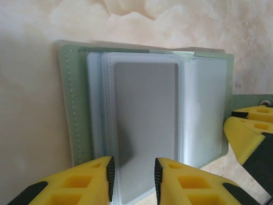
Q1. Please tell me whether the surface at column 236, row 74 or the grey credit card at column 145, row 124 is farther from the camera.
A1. the surface at column 236, row 74

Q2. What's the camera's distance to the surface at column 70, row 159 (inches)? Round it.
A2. 4 inches

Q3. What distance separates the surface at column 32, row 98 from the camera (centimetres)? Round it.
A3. 8 centimetres

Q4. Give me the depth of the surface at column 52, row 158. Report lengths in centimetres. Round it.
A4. 9 centimetres

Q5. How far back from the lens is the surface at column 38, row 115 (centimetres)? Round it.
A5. 8 centimetres

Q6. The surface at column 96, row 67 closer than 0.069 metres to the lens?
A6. no

